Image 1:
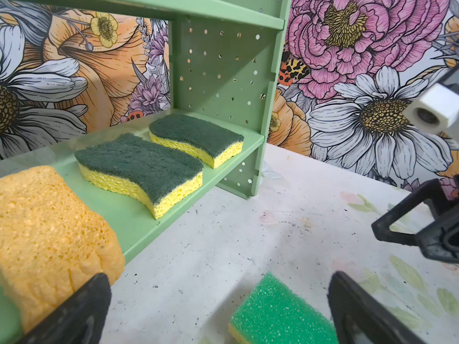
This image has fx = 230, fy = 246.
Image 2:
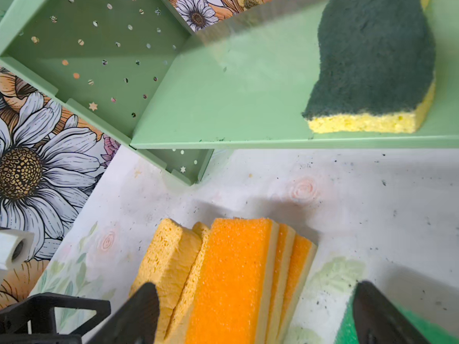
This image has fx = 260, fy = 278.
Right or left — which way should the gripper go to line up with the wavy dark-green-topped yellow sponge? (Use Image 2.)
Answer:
right
